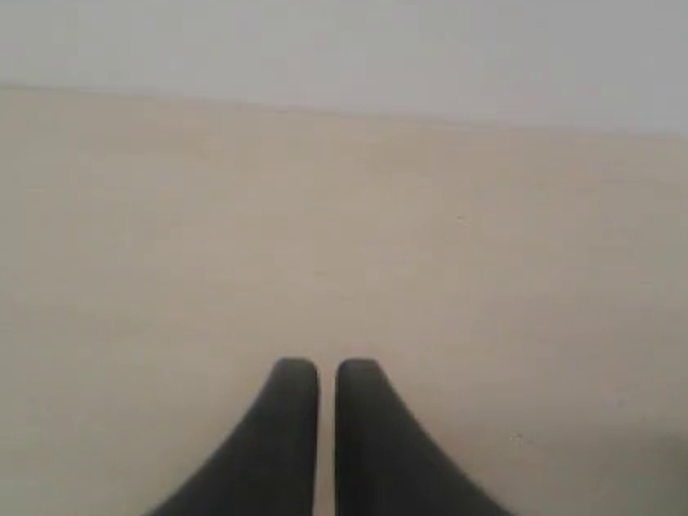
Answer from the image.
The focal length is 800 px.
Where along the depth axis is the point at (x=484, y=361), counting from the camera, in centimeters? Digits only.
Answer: 41.6
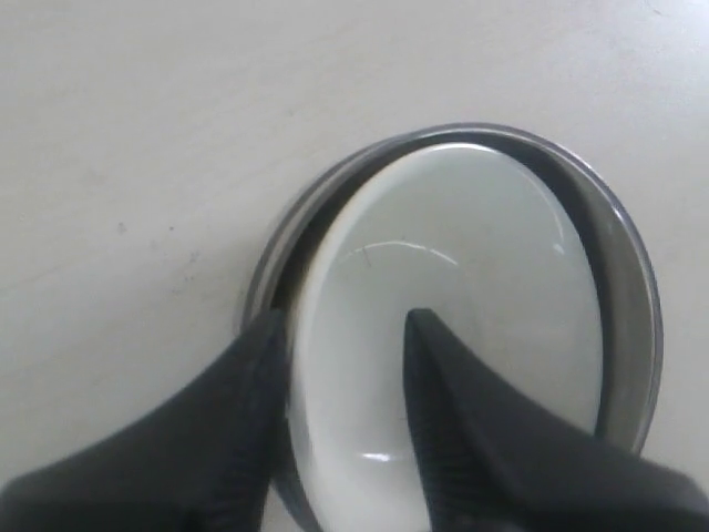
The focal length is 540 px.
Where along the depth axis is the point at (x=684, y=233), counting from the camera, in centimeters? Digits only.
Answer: 29.2
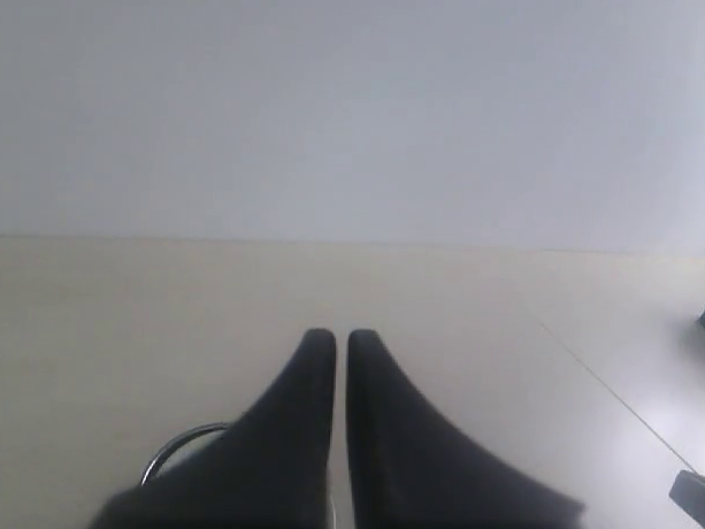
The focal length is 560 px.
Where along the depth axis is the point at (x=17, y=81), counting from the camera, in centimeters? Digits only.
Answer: 57.8
